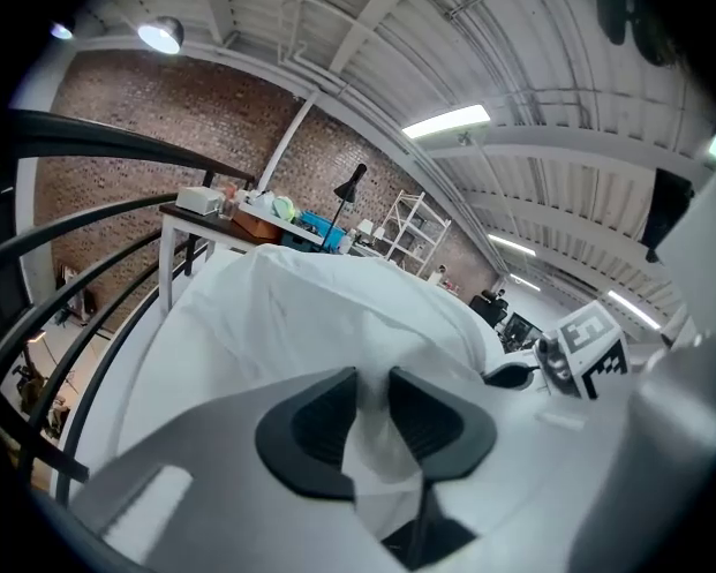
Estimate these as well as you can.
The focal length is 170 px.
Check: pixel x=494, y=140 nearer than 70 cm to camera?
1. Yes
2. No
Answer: 2. No
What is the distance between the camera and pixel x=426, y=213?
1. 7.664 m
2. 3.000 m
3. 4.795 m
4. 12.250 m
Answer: 2. 3.000 m
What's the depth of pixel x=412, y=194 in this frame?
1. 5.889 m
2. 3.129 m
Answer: 2. 3.129 m
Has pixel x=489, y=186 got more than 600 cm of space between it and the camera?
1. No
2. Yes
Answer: 1. No
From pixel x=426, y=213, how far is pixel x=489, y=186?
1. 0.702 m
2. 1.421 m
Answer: 2. 1.421 m
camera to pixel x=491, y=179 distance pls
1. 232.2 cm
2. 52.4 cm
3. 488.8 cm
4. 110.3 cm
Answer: 1. 232.2 cm
